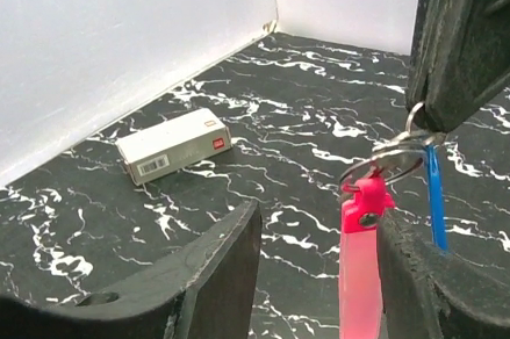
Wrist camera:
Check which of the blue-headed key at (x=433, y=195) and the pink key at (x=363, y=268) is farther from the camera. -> the pink key
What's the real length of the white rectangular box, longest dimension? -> 11.4 cm
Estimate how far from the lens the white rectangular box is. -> 49.0 cm
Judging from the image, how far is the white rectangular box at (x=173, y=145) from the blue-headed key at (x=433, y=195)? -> 39.7 cm
